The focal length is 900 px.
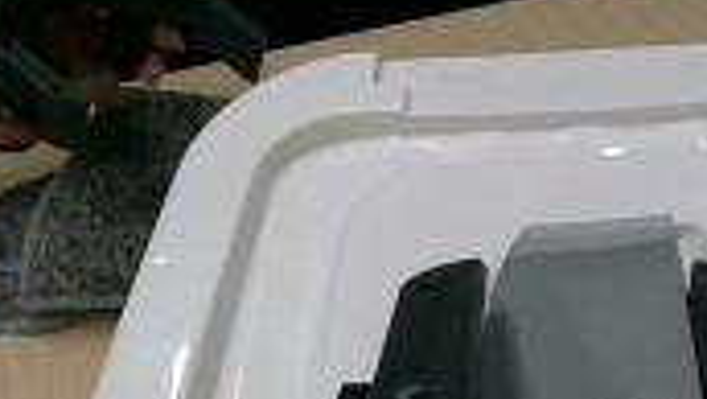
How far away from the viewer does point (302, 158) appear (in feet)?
0.602

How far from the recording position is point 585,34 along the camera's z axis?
1.946ft

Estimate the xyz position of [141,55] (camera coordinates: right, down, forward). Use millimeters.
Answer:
(-93, -65, 433)

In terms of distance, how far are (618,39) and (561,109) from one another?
43.9cm

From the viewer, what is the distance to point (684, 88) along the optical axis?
181mm

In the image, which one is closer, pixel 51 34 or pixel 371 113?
pixel 371 113

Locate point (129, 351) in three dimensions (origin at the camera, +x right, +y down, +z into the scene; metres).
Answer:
(-0.034, 0.024, 0.145)

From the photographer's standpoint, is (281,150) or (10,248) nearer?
(281,150)

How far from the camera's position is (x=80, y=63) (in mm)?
441

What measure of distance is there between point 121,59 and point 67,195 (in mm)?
68

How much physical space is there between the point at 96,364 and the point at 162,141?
122 mm

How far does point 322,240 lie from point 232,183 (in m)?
0.023

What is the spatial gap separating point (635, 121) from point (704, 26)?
456mm

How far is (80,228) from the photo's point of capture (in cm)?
43.0

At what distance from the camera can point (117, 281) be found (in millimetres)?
420

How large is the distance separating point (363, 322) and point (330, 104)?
0.186 ft

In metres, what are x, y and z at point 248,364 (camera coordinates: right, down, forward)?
(-0.016, 0.026, 0.145)

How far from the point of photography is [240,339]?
0.150 meters

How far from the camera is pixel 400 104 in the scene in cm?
17.9

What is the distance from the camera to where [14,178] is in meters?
0.536
